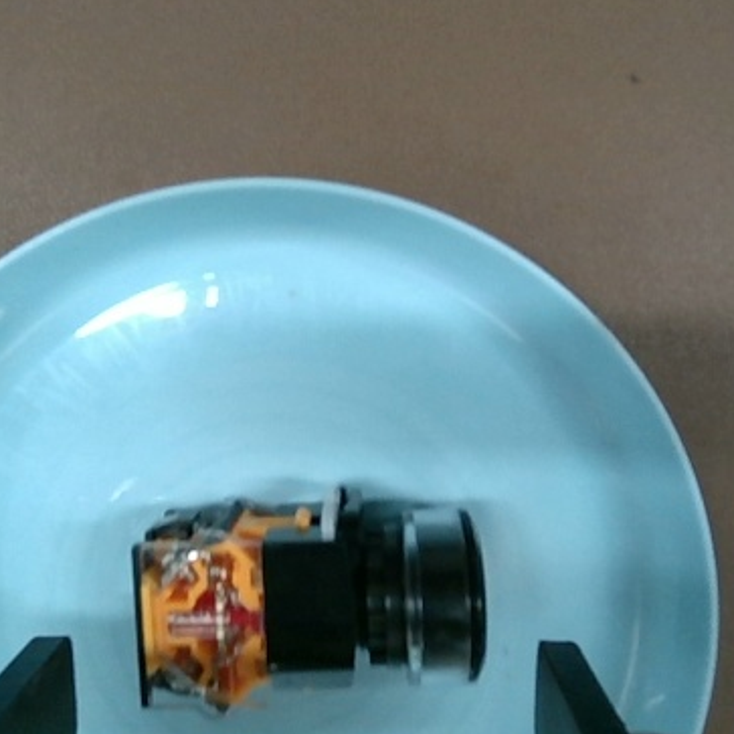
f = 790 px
The lateral and vertical move bringing the gripper in line with the light blue plate at (267, 300) is 0.01 m to the left and 0.08 m up.
The distance separating the orange switch at (310, 603) from the fingertips is 0.03 m.
Only counting the approach direction, the light blue plate at (267, 300) is forward of the fingertip plane by 0.01 m.
